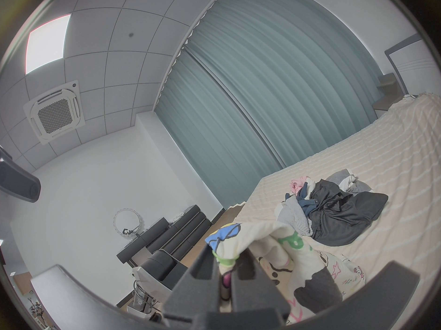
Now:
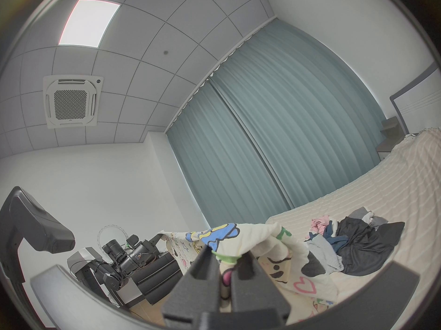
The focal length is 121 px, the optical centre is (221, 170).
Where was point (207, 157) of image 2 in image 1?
[197, 127]
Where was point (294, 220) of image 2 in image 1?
[282, 180]
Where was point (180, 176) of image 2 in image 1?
[176, 150]
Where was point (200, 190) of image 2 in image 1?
[197, 160]
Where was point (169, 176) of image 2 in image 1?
[165, 152]
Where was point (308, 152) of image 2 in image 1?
[296, 109]
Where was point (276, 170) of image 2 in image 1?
[265, 132]
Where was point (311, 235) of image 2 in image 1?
[287, 196]
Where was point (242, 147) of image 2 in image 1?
[228, 111]
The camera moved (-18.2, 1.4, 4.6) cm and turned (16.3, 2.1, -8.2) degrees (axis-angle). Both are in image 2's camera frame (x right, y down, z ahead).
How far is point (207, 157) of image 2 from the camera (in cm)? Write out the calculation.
Same point in image 1: (197, 127)
Lens distortion: small
With the camera's turn undone = (197, 127) rotated by (-16.3, -2.1, 8.2) degrees = (198, 160)
Shift in x = 198 - 207 = -9 px, too small to triangulate
Depth ≈ 212.2 cm
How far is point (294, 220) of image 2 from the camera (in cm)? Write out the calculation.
Same point in image 1: (282, 180)
Lens distortion: too large to triangulate
Depth ≈ 97.1 cm
